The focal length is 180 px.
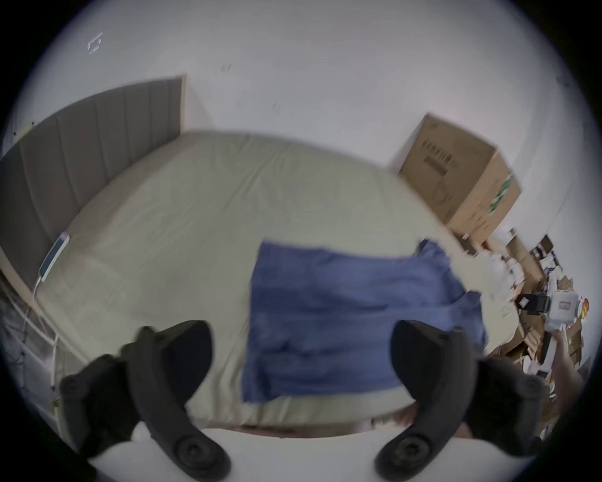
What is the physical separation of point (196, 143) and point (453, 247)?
1295mm

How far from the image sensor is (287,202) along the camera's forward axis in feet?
1.60

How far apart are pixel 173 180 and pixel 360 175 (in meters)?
0.78

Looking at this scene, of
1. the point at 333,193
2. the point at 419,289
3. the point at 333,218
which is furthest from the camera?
the point at 333,193

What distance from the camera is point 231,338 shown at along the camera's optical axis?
0.23m

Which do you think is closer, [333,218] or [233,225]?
[233,225]

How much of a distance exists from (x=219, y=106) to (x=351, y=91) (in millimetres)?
779

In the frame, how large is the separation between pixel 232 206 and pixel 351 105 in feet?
3.08

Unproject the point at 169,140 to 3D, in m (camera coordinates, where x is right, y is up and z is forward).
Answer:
(-0.731, 0.562, 0.705)

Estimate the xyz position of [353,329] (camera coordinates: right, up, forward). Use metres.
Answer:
(0.087, -0.147, 0.270)

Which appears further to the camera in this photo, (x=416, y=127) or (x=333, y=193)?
(x=416, y=127)

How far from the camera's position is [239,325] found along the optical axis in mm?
249

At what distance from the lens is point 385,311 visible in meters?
0.31

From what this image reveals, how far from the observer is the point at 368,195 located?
25.82 inches

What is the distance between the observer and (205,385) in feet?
0.56

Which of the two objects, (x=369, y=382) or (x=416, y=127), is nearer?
(x=369, y=382)

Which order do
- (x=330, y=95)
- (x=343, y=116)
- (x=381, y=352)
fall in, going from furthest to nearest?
(x=343, y=116) → (x=330, y=95) → (x=381, y=352)

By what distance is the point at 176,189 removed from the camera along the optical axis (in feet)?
1.40

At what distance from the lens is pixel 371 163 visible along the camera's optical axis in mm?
1029

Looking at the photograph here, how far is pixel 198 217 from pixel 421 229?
754 millimetres

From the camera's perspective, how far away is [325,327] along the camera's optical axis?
0.27 meters

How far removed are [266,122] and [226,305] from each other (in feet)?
3.37

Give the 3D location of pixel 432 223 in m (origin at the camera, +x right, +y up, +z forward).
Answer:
(0.612, 0.083, 0.683)
